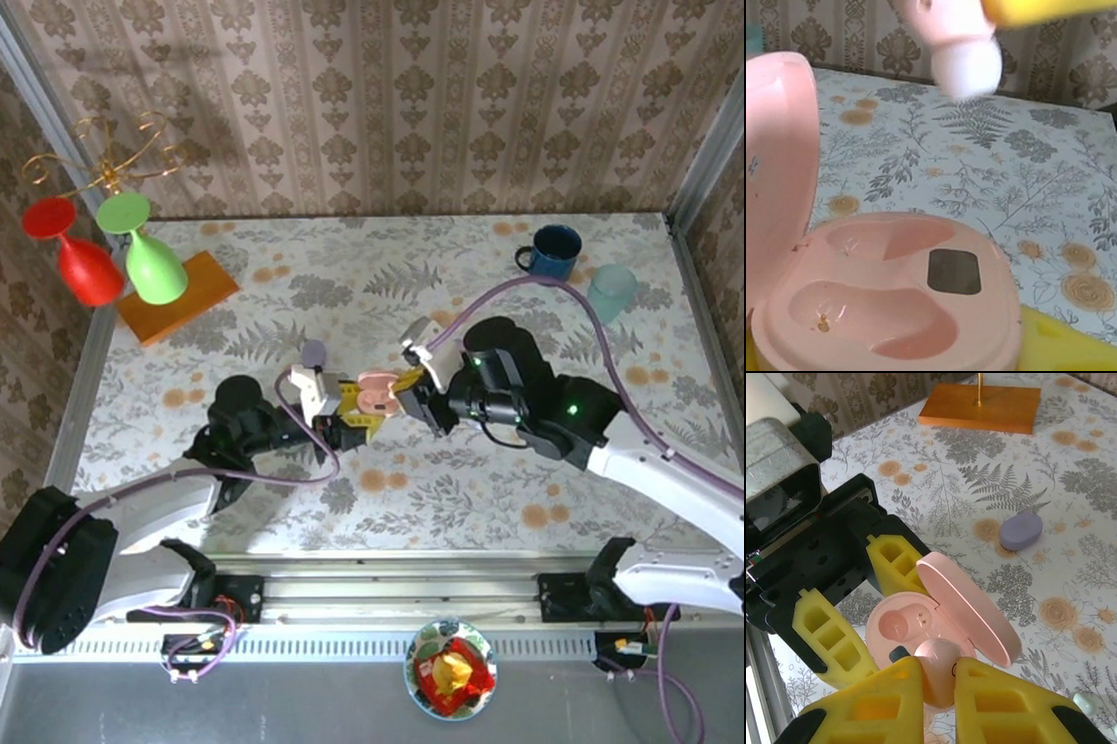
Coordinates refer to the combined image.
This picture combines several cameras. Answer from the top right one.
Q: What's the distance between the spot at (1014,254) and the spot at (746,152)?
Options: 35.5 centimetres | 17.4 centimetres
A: 35.5 centimetres
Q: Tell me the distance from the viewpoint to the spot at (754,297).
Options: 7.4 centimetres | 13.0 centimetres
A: 7.4 centimetres
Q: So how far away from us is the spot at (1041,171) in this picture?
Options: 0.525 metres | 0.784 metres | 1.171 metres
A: 0.525 metres
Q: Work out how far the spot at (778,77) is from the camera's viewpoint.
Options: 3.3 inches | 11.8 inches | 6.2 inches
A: 3.3 inches
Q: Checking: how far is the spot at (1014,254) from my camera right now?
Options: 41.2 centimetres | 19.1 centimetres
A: 41.2 centimetres
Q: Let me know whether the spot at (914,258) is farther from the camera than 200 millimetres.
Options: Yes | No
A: No
